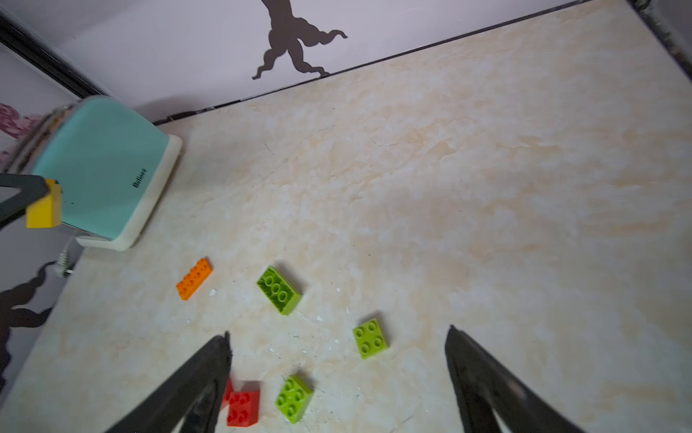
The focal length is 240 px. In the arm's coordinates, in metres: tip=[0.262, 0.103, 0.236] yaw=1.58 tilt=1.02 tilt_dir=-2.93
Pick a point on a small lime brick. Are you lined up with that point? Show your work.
Small lime brick: at (368, 336)
Spot straight below the gripper: (398, 356)
Gap right in the picture ≈ -0.031 m
Gap up in the picture ≈ 0.019 m
Picture right, in the arm's axes = (cos(yaw), sin(yaw)) = (cos(1.58), sin(1.58)) = (-0.009, 1.000)
Picture up, in the arm's axes = (-sin(yaw), cos(yaw)) = (-1.000, -0.009)
Move = gap right * picture right + gap up * picture up = -0.031 * (-0.009, 1.000) + 0.019 * (-1.000, -0.009) = (-0.019, -0.031) m
Target = tip + move = (0.262, 0.103) + (-0.019, -0.031) = (0.243, 0.072) m
Length of the move = sqrt((-0.019)^2 + (-0.031)^2) = 0.036 m
Lined up (within 0.02 m)? 0.036 >= 0.02, so no
